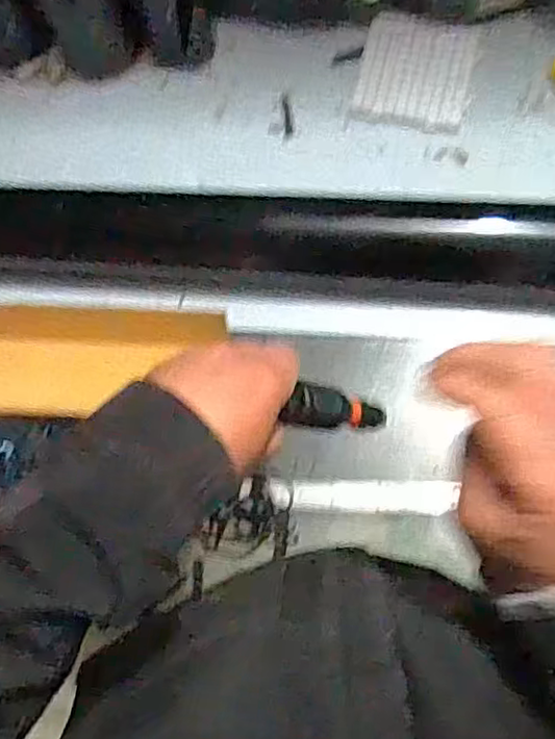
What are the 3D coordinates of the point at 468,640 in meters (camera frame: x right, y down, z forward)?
(0.099, 0.141, 0.343)

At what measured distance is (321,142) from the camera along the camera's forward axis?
901 millimetres

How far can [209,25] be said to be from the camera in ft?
3.03

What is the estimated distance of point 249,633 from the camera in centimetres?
35.1

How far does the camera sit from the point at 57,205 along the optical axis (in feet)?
3.47

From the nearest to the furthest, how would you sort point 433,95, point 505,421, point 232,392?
point 505,421 → point 232,392 → point 433,95

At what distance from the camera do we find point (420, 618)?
1.173ft

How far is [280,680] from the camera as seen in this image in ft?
1.02

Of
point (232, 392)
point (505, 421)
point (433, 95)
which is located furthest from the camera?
point (433, 95)

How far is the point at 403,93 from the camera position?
2.911ft

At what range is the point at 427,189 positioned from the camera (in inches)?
34.55

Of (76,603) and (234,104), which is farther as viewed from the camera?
(234,104)

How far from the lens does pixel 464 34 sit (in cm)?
89.3

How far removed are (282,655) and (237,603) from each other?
60 millimetres

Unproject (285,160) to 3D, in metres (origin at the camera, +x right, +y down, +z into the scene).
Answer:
(0.011, -0.276, 0.906)

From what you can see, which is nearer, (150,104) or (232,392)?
(232,392)

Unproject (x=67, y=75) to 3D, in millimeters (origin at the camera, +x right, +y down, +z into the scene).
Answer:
(-292, -408, 966)

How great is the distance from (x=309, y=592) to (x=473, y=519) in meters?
0.13

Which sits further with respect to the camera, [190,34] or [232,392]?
[190,34]

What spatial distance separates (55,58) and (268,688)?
3.006 ft

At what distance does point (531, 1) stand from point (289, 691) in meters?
0.92

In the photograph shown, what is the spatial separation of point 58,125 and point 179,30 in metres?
0.21

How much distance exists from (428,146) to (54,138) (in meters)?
0.52
